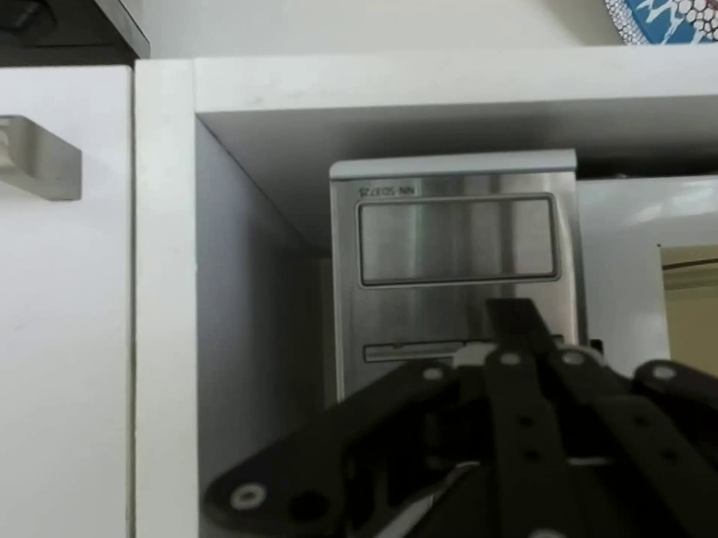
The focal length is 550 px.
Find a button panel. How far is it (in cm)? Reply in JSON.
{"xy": [413, 309], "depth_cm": 18.4}
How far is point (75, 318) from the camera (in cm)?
17.1
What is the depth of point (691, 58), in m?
0.189
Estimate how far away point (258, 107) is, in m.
0.178
